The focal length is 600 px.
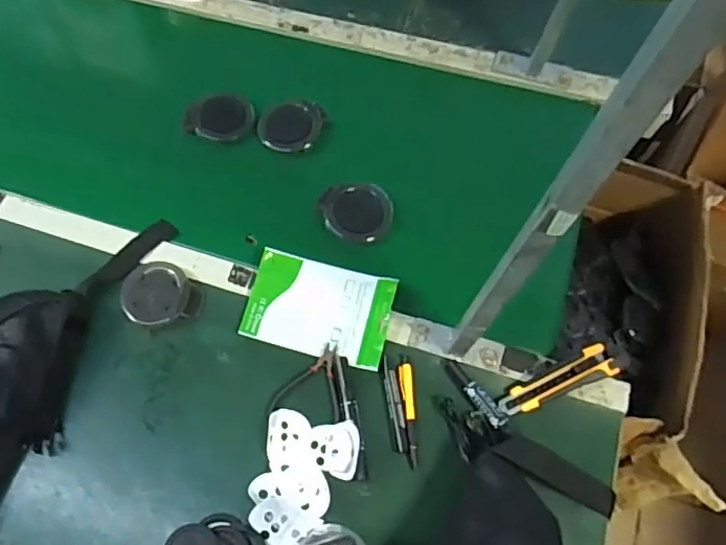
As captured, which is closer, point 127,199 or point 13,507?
point 13,507

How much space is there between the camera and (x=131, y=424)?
66.6cm

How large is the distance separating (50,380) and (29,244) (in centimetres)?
20.7

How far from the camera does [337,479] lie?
65.7 cm

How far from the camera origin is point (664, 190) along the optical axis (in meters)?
1.170

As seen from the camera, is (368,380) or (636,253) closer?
(368,380)

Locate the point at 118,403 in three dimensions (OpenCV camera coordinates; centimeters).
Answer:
(-29.6, 15.9, 67.8)

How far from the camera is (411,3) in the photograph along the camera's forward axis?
987mm

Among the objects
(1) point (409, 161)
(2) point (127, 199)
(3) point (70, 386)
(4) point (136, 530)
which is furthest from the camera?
(2) point (127, 199)

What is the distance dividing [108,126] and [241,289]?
59.2 centimetres

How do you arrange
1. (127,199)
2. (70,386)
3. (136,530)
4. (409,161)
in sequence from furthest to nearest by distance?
(127,199) > (409,161) > (70,386) > (136,530)

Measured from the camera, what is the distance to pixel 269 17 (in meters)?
0.956

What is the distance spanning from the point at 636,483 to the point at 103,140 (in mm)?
1198

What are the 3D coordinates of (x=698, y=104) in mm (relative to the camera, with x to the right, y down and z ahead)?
(745, -377, 1512)

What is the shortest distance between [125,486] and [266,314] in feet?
0.853

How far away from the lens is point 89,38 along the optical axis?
3.552 ft

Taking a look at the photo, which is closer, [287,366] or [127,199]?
[287,366]

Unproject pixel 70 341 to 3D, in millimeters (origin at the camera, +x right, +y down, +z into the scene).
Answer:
(-366, 87, 696)

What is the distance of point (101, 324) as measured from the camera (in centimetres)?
71.1

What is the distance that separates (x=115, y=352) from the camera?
2.306 feet

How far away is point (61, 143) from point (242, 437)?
0.811 metres

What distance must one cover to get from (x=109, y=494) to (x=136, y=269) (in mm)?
277

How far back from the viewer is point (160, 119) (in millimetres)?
1086
